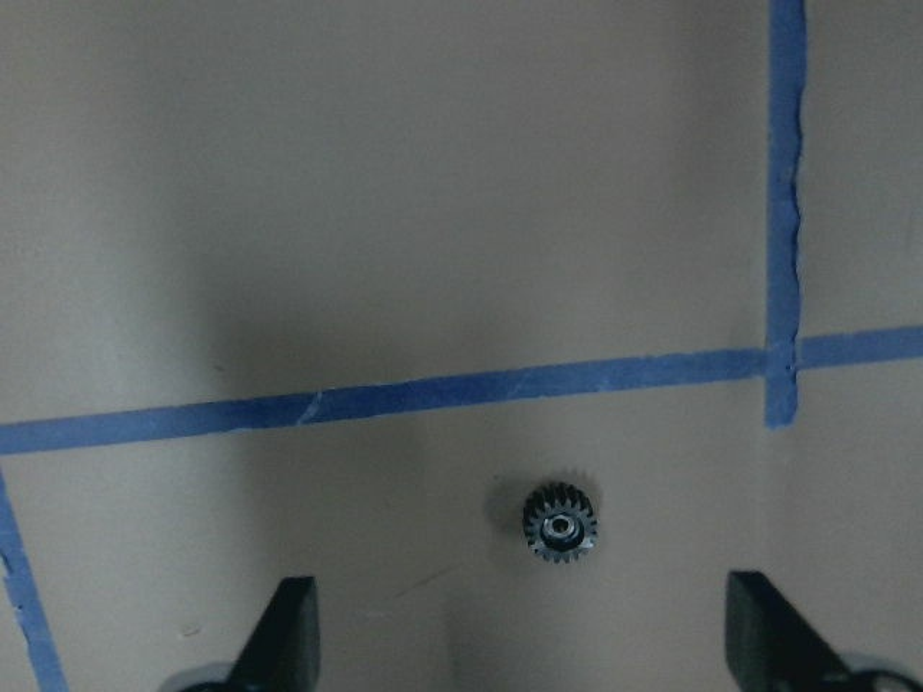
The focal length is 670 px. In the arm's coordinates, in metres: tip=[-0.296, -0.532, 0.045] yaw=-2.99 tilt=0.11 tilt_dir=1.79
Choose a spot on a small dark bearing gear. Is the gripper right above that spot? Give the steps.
Small dark bearing gear: pixel (558, 522)
Spot straight below the gripper: (504, 497)
Error right in the image ≈ 0.016 m
Error up in the image ≈ -0.007 m
Image right, in the arm's axes = (cos(yaw), sin(yaw)) = (cos(-2.99), sin(-2.99)) = (-0.989, -0.151)
Image up, in the arm's axes = (-sin(yaw), cos(yaw)) = (0.151, -0.989)
Move = error right × image right + error up × image up = 0.016 × (-0.989, -0.151) + (-0.007) × (0.151, -0.989) = (-0.017, 0.005) m
New position = tip + move = (-0.296, -0.532) + (-0.017, 0.005) = (-0.313, -0.527) m
Distance to move = √((-0.017)² + 0.005²) = 0.018 m
Lined up (within 0.02 m)? 0.018 < 0.02, so yes
